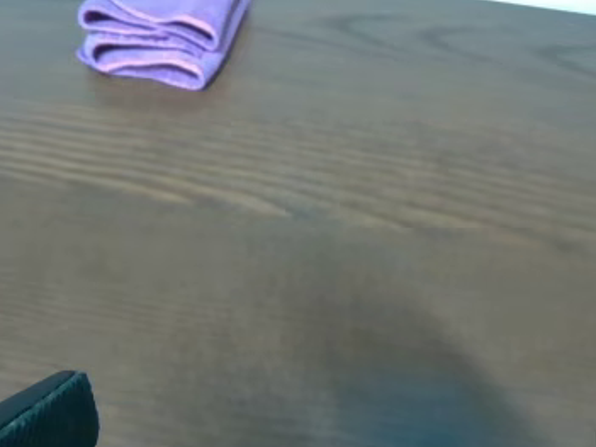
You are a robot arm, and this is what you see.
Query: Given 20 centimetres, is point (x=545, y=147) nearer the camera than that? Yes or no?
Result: no
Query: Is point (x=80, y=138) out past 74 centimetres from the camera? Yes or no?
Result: no
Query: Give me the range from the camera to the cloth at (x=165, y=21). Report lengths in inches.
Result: 16.5 inches
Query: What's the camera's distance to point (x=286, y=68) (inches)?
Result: 17.8 inches
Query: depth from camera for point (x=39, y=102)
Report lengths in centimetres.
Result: 40.8 centimetres
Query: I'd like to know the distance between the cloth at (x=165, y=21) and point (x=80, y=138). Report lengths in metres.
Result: 0.112 metres
